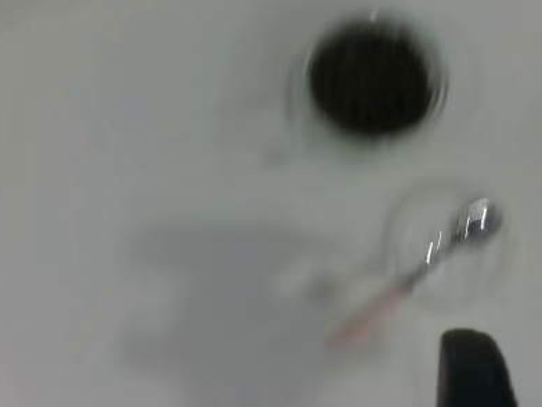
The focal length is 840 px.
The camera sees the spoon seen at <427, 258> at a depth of 56.7 centimeters.
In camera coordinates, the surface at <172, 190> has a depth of 57.7 centimeters.
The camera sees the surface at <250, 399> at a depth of 56.4 centimeters.
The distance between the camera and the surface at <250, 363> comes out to 56.6 centimeters.
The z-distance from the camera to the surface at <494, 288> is 56.5 centimeters.
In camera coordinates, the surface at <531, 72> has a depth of 57.8 centimeters.
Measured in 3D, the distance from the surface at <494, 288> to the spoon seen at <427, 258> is 4.9 centimeters.
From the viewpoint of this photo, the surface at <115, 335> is 56.9 centimeters away.
